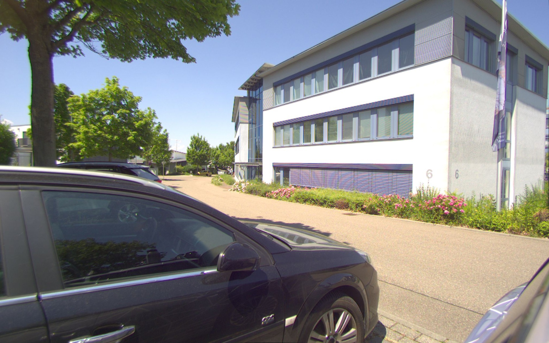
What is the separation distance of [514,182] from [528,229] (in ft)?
37.8

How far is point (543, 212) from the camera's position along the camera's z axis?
24.4 ft

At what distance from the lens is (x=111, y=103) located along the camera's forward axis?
24.7 meters

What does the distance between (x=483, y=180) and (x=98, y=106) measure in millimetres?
25406

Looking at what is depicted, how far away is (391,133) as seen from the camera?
14.6 m

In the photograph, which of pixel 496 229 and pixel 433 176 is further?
pixel 433 176

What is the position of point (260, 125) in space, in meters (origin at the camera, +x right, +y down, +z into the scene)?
(-1.07, -4.22, 28.94)

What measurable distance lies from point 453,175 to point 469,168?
1.52m

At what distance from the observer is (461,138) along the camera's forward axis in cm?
1256

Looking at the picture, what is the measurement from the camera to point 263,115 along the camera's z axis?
2488cm

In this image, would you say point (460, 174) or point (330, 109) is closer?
point (460, 174)

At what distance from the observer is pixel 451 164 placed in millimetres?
12106

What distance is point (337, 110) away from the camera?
57.3 feet

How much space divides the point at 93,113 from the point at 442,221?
23497mm

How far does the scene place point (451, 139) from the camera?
12.1m

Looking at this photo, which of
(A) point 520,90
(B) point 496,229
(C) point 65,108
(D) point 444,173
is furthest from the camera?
(C) point 65,108

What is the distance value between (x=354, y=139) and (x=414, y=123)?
3.57 m

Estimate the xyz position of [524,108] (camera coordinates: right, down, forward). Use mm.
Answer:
(14778, -3335, 16556)

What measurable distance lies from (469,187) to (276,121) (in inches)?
560

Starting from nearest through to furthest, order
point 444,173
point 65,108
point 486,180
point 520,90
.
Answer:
point 444,173
point 486,180
point 520,90
point 65,108

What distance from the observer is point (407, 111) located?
13.9 meters

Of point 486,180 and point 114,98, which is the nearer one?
point 486,180

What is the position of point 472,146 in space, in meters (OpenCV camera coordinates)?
(9.29, -0.95, 13.11)
